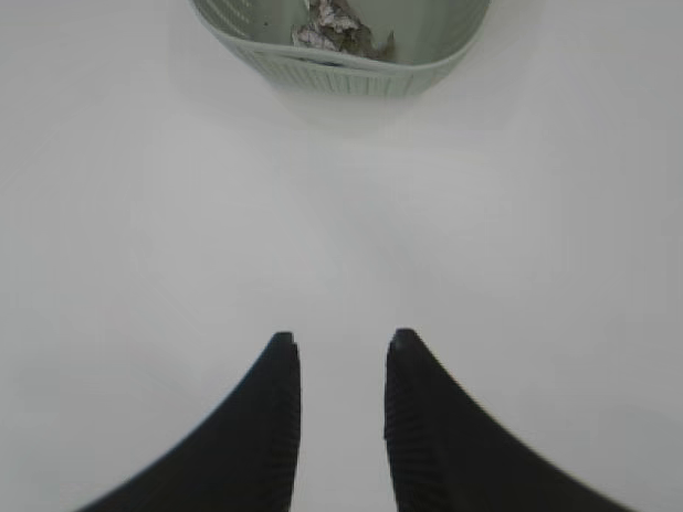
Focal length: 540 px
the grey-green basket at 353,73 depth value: 0.266 m.
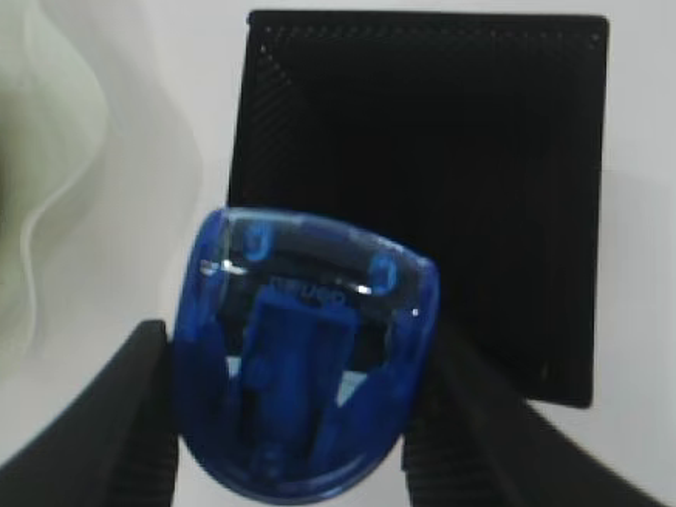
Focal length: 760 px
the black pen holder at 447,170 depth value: 0.246 m.
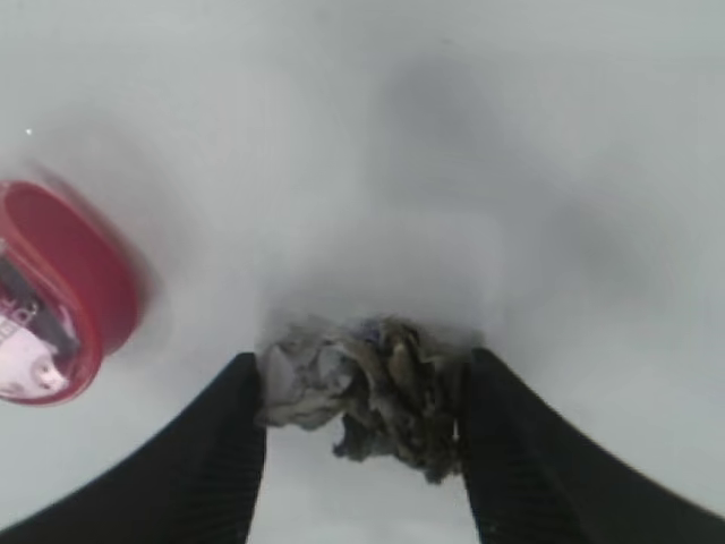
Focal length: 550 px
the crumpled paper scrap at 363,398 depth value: 0.111 m.
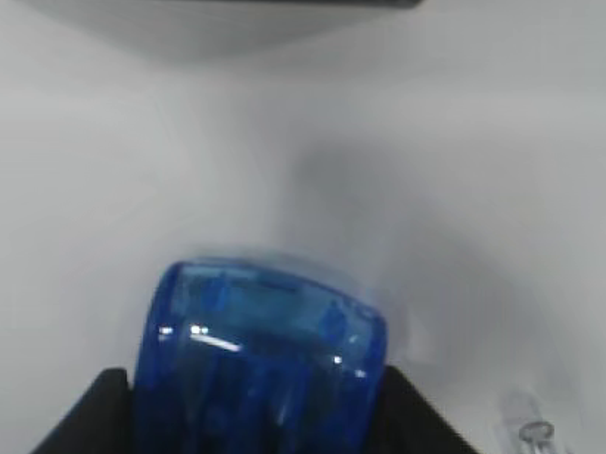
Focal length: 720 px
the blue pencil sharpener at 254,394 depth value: 0.104 m.
